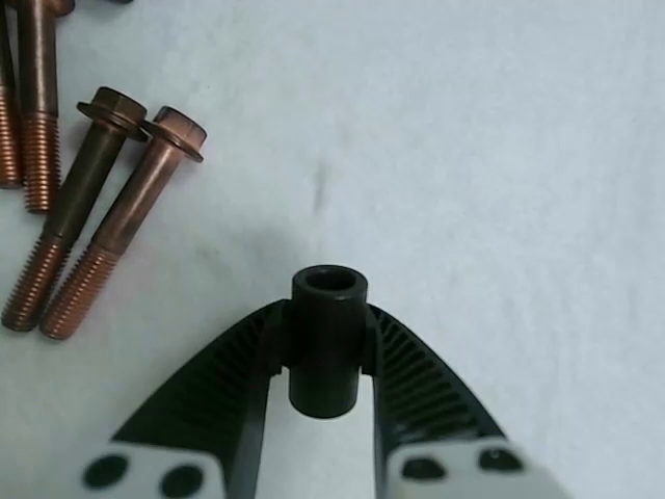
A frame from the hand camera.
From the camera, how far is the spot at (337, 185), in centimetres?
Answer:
15.5 centimetres.
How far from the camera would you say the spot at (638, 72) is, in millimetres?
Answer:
170 millimetres.
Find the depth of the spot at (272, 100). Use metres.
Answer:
0.156 metres.
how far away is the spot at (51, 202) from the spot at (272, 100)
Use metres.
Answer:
0.074 metres.
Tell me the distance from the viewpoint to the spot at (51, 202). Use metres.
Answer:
0.138 metres.
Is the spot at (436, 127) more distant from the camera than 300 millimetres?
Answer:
No.
